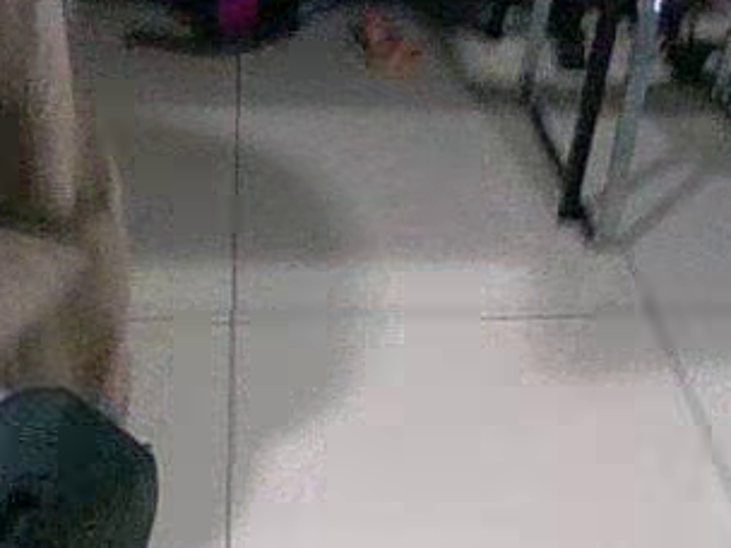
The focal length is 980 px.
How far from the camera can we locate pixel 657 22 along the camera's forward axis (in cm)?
117.5

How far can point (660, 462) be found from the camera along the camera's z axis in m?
1.040

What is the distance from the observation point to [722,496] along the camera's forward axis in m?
1.003

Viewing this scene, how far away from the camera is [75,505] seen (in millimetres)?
76

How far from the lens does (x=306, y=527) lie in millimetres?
955

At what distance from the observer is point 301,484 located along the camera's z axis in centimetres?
99.8

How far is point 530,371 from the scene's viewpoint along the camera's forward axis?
3.759ft
